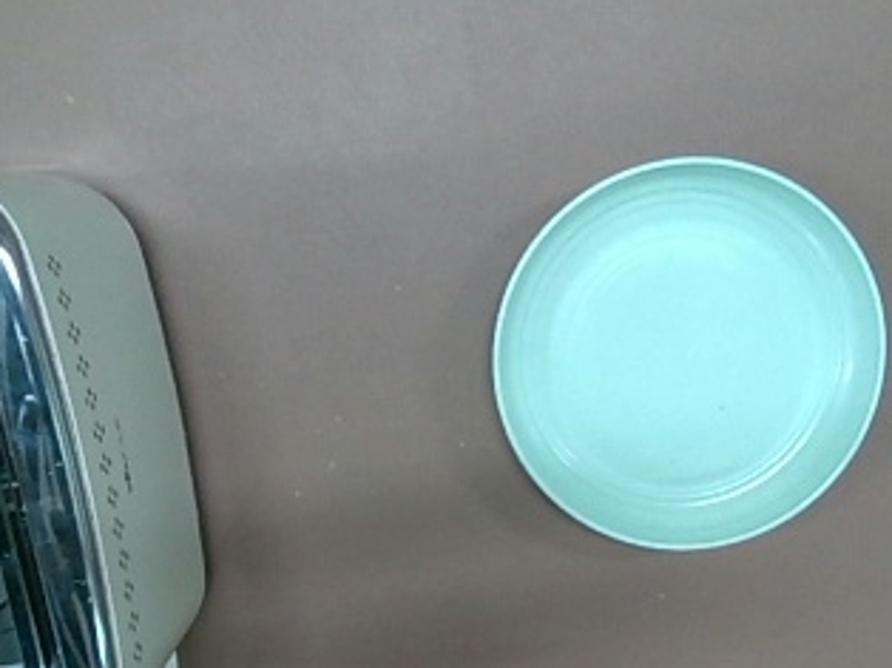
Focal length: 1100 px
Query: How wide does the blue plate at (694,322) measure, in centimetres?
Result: It measures about 19.8 centimetres.
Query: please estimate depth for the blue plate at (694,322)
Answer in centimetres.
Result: About 56.9 centimetres.
